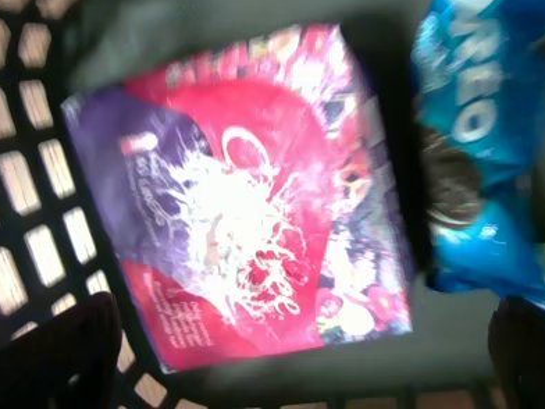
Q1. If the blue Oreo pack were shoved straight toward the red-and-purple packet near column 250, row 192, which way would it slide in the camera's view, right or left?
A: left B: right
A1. A

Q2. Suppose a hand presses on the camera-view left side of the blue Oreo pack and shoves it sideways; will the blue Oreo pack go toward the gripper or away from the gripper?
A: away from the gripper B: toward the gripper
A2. A

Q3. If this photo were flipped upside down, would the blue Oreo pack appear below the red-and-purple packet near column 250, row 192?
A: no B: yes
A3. B

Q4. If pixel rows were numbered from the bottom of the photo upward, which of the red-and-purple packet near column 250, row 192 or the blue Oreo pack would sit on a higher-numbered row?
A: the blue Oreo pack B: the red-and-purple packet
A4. A

